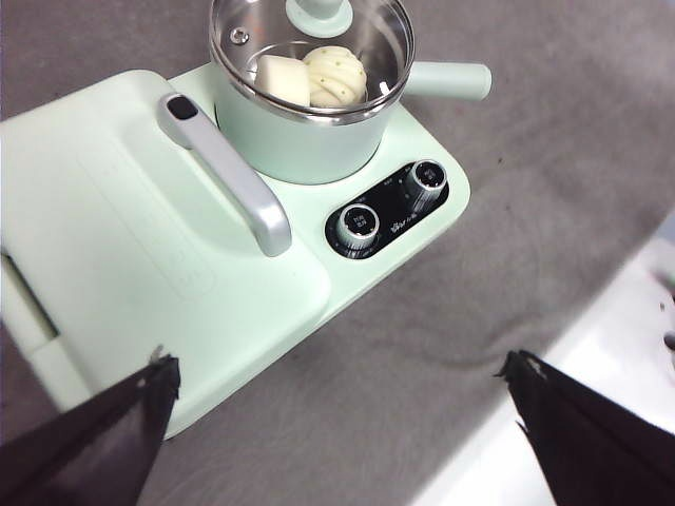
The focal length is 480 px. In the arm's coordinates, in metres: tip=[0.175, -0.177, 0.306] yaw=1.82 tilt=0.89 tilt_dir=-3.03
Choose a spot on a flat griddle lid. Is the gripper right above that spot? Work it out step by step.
Flat griddle lid: at (128, 242)
Going straight down, the gripper lands at: (288, 477)
Error right in the picture: about -0.121 m
Error up in the picture: about 0.135 m
Picture right, in the arm's axes = (cos(yaw), sin(yaw)) = (cos(1.82), sin(1.82)) = (-0.247, 0.969)
Picture up, in the arm's axes = (-sin(yaw), cos(yaw)) = (-0.969, -0.247)
Move = error right * picture right + error up * picture up = -0.121 * (-0.247, 0.969) + 0.135 * (-0.969, -0.247) = (-0.101, -0.151) m
Target = tip + move = (0.175, -0.177) + (-0.101, -0.151) = (0.074, -0.328) m
Distance to move = sqrt((-0.101)^2 + (-0.151)^2) = 0.182 m
Lined up (within 0.02 m)? 0.182 >= 0.02, so no
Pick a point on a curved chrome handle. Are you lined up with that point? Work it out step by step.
Curved chrome handle: at (227, 174)
Going straight down, the gripper lands at: (288, 477)
Error right in the picture: about -0.059 m
Error up in the picture: about 0.177 m
Picture right, in the arm's axes = (cos(yaw), sin(yaw)) = (cos(1.82), sin(1.82)) = (-0.247, 0.969)
Picture up, in the arm's axes = (-sin(yaw), cos(yaw)) = (-0.969, -0.247)
Move = error right * picture right + error up * picture up = -0.059 * (-0.247, 0.969) + 0.177 * (-0.969, -0.247) = (-0.157, -0.101) m
Target = tip + move = (0.175, -0.177) + (-0.157, -0.101) = (0.018, -0.278) m
Distance to move = sqrt((-0.157)^2 + (-0.101)^2) = 0.187 m
Lined up (within 0.02 m)? 0.187 >= 0.02, so no
